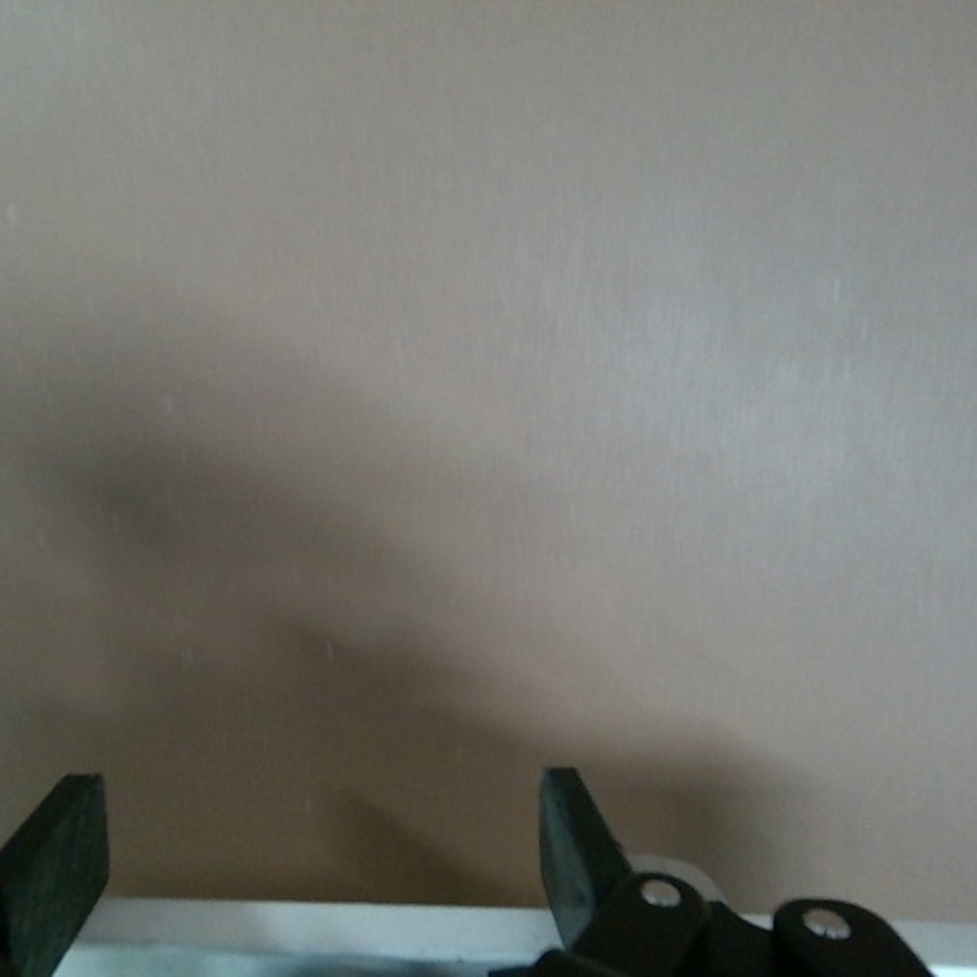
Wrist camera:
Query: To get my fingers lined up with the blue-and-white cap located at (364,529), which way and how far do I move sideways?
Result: I can't answer that: there isn't a blue-and-white cap in the photo.
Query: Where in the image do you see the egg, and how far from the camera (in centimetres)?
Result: This image doesn't seem to have an egg in it.
